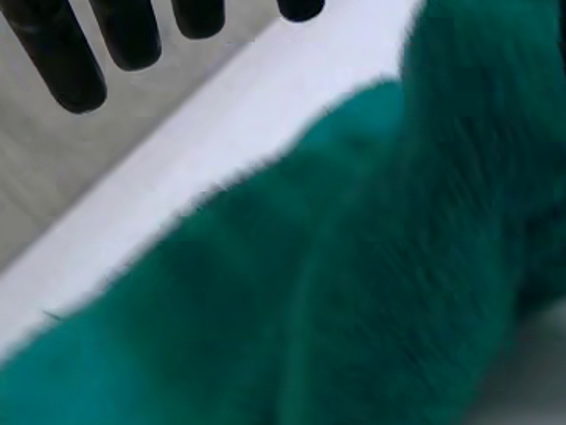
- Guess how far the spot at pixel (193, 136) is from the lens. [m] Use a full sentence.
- From where the picture was taken, the spot at pixel (193, 136) is about 0.49 m away.
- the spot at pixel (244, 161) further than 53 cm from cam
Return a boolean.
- False
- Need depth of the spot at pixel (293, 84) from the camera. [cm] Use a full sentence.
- The range from the camera to the spot at pixel (293, 84) is 42 cm.
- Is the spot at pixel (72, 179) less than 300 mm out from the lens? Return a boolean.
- False
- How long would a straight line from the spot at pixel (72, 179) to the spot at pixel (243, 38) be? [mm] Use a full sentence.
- The estimated distance from the spot at pixel (243, 38) to the spot at pixel (72, 179) is 249 mm.
